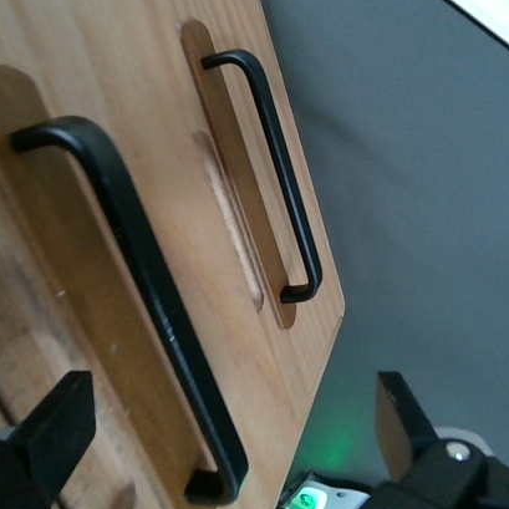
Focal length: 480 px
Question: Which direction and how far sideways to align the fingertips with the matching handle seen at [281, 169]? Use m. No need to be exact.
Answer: 0.02 m right

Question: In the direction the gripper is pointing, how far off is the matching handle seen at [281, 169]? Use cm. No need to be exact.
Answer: 14 cm

